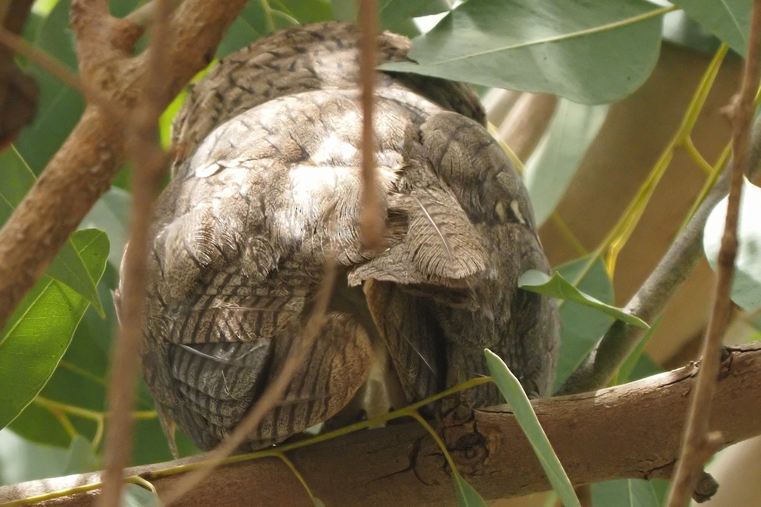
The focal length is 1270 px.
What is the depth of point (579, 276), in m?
0.388
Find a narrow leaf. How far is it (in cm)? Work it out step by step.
Location: (571, 295)
Edges: (521, 275), (647, 325)
Apparent span = sqrt((647 - 521)**2 + (325 - 275)**2) = 136 px
Actual span ~ 3.1 cm
Depth = focal length * actual span / apparent span = 1270 * 3.1 / 136 = 28.9 cm
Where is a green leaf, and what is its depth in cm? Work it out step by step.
Location: (581, 315)
Edges: (554, 391), (595, 259)
Apparent span = sqrt((595 - 554)**2 + (391 - 259)**2) = 138 px
Actual span ~ 4.2 cm
Depth = focal length * actual span / apparent span = 1270 * 4.2 / 138 = 38.7 cm
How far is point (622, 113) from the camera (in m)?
0.457
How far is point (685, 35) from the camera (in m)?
0.443
